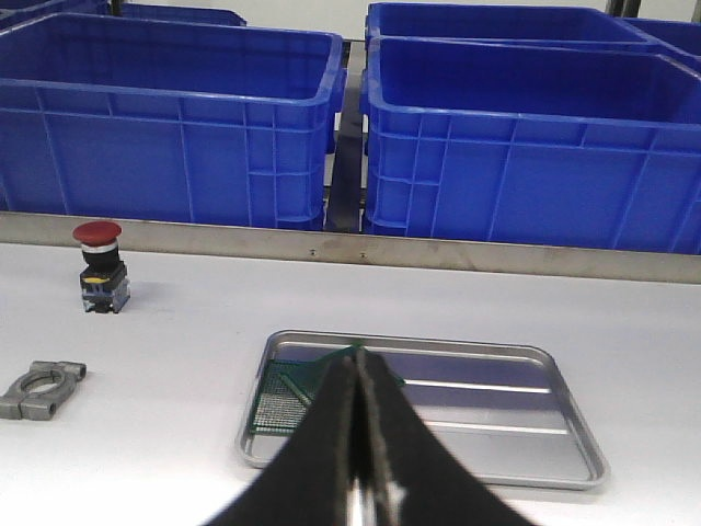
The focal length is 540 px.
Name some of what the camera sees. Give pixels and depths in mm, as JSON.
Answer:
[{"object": "shallow silver-grey metal tray", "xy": [547, 437], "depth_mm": 372}]

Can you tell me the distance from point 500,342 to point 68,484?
13.56 inches

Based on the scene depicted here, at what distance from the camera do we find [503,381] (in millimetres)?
425

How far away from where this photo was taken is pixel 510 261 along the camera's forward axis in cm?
60.4

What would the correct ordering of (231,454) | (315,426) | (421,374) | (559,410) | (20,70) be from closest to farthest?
(315,426) → (231,454) → (559,410) → (421,374) → (20,70)

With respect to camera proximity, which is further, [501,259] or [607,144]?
[501,259]

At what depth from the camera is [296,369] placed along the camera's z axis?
42.3 centimetres

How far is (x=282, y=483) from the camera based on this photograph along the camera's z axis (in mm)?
71

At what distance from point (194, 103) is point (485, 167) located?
0.979 ft

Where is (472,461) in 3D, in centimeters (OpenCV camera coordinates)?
(8.1, 13.6, 35.0)

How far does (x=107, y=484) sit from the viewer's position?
0.32m

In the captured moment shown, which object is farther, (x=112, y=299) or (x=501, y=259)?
(x=501, y=259)

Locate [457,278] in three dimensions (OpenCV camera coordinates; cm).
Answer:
(12.0, 3.1, 58.7)

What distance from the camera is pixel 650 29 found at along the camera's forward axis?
102.7 centimetres

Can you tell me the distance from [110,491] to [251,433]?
88mm

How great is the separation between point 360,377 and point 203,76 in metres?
0.80

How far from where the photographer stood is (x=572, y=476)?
1.125 feet

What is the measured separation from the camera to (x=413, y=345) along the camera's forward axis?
0.46 metres
